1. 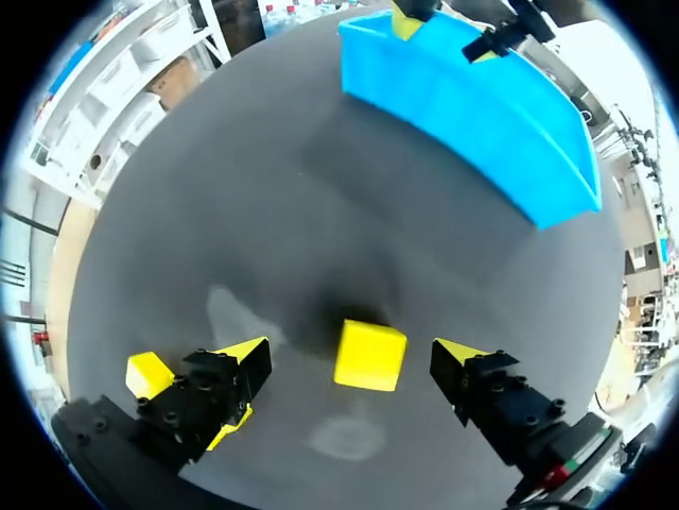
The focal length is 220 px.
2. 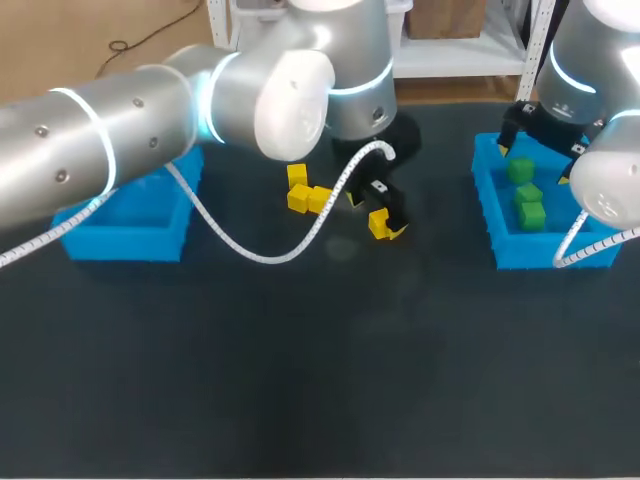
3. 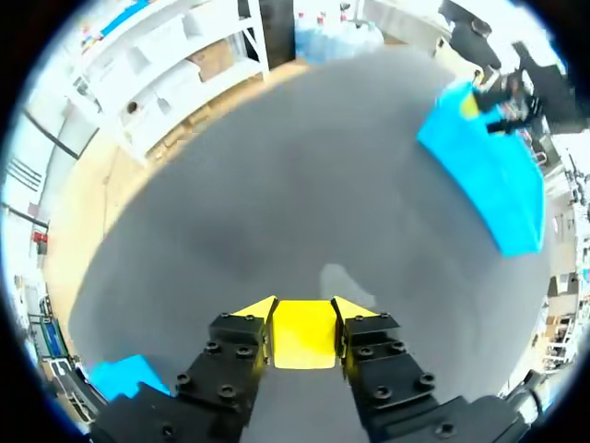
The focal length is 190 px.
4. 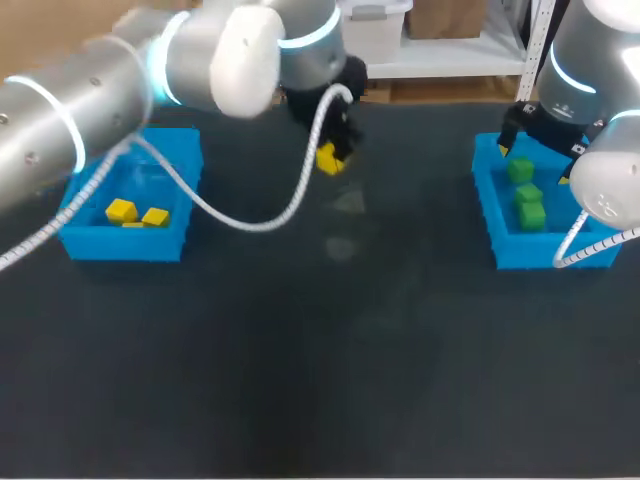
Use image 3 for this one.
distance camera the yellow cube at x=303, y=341 3.7 inches
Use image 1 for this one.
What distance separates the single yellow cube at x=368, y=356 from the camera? 4.0 inches
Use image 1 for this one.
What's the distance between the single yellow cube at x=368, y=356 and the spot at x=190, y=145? 9.0 inches
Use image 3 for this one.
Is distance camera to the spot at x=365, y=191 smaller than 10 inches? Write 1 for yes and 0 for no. 1
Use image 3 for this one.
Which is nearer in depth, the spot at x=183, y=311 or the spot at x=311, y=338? the spot at x=311, y=338
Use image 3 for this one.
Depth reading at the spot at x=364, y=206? 7.3 inches
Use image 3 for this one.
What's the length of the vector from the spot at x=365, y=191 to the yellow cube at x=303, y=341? 5.9 inches
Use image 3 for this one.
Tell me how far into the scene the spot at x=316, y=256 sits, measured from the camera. 6.8 inches
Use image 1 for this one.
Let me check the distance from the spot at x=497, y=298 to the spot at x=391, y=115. 6.8 inches
